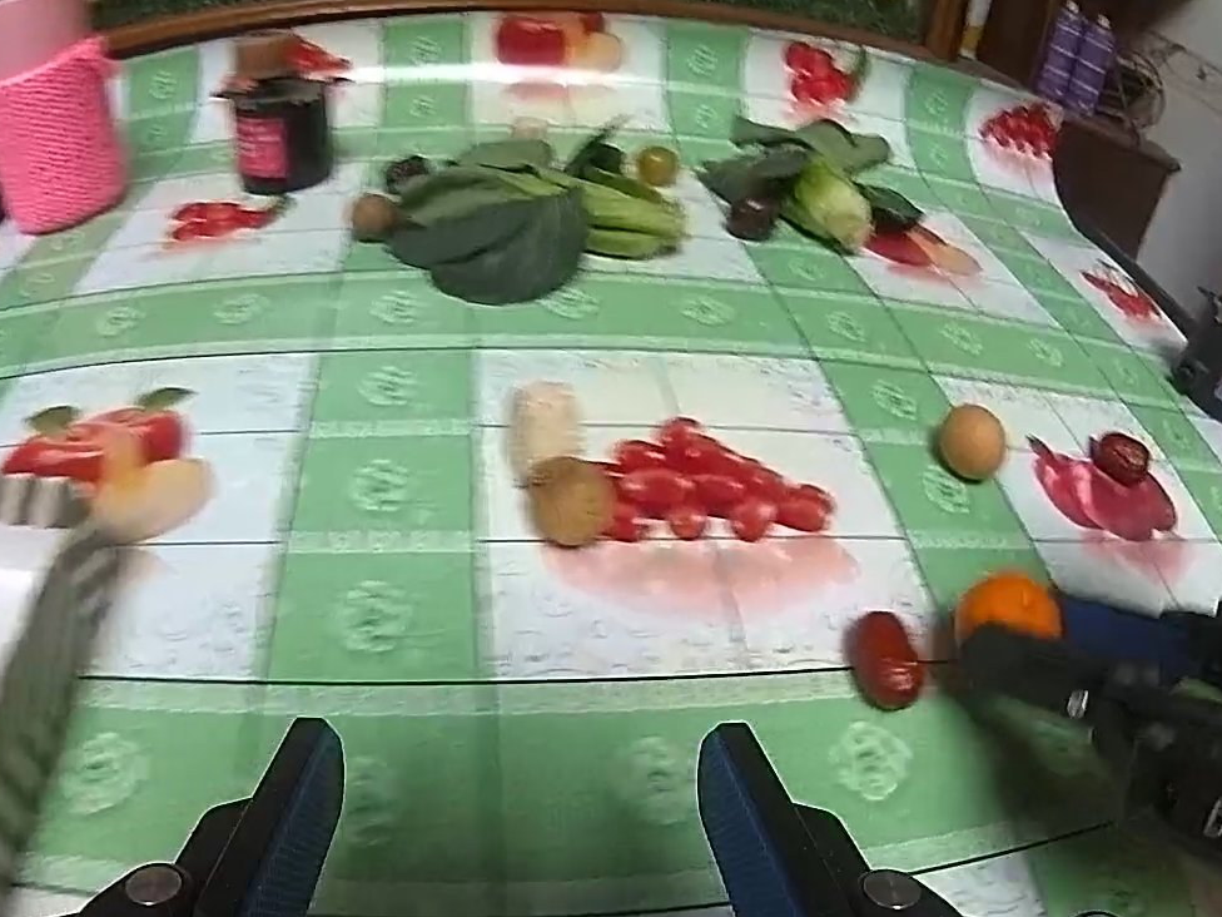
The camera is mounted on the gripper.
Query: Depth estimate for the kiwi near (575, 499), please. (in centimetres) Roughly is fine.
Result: Approximately 21 cm.
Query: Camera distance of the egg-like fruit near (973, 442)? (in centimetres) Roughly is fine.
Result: 24 cm, roughly.
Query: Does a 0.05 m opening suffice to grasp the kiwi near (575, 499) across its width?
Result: yes
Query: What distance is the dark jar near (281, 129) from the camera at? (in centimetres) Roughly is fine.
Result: Maybe 35 cm.
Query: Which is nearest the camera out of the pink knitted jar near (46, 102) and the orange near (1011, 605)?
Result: the orange
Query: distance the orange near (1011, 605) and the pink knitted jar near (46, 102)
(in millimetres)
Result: I get 468 mm.
